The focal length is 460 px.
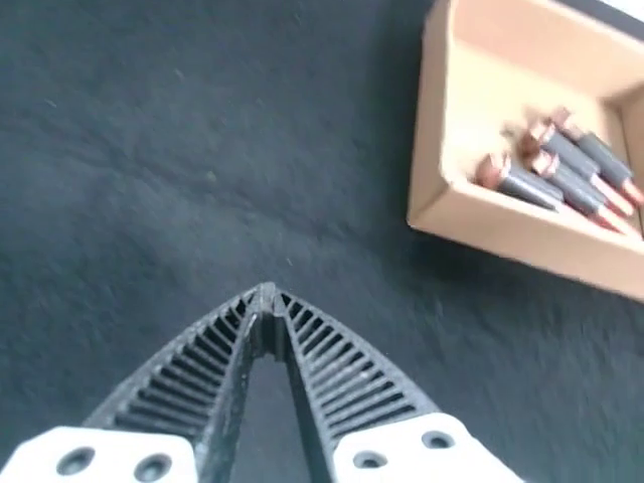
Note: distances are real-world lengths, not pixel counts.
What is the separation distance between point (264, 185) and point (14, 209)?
10.1 centimetres

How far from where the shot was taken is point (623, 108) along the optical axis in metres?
0.297

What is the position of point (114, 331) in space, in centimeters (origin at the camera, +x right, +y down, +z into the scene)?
(-7.3, 3.6, 16.8)

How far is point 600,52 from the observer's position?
277 mm

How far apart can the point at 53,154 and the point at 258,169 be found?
87 mm

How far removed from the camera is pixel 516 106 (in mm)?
281

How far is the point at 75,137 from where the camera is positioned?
0.660ft

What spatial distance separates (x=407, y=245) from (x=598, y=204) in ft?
0.374

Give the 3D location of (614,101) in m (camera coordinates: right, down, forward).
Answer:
(0.196, -0.087, 0.297)

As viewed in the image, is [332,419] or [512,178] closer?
[332,419]

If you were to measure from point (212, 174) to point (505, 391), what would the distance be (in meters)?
0.160

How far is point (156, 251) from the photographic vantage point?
0.187 m

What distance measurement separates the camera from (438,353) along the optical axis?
0.643 ft

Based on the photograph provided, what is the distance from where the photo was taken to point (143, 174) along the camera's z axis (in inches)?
7.93

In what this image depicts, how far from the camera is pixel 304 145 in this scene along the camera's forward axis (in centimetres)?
23.4

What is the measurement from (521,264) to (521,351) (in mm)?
46

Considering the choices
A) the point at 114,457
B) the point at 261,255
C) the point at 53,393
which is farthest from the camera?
the point at 261,255

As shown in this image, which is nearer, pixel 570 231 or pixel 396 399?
pixel 396 399

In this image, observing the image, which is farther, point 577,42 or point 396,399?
point 577,42

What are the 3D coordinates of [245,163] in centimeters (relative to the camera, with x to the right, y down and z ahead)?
(-3.2, -3.4, 21.8)

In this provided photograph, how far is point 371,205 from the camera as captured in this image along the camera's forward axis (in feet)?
0.744

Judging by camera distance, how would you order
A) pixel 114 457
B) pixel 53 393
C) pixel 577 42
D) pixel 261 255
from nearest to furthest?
pixel 114 457 → pixel 53 393 → pixel 261 255 → pixel 577 42

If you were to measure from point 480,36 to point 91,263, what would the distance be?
9.94 inches
